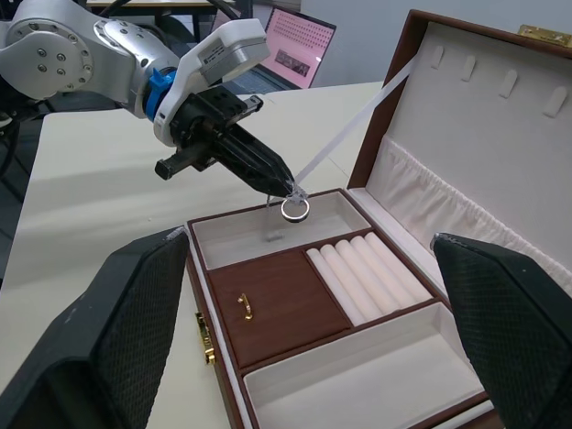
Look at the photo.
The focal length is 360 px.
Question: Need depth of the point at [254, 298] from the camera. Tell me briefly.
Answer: About 24.1 cm.

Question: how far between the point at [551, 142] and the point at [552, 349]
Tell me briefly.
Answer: I'd say 21.2 cm.

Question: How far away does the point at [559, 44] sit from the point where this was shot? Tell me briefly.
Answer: About 20.7 cm from the camera.

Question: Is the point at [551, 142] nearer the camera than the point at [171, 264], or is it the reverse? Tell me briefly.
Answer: Going with the point at [171, 264].

